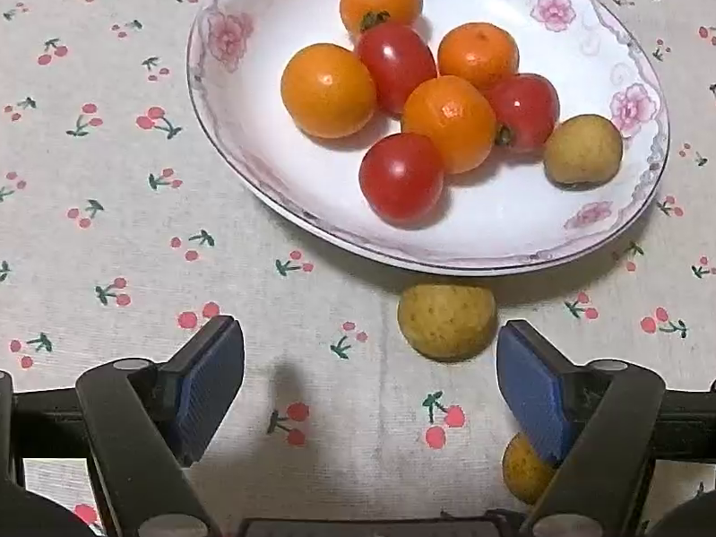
Question: Taking x to grow rightward, would the offset dx = x_centre - x_object for the flowered plate at <503, 220> be positive or negative?
Answer: negative

Question: If the flowered plate at <503, 220> were shoved to the left across the picture, would it head toward the edge or the middle?
Answer: the middle

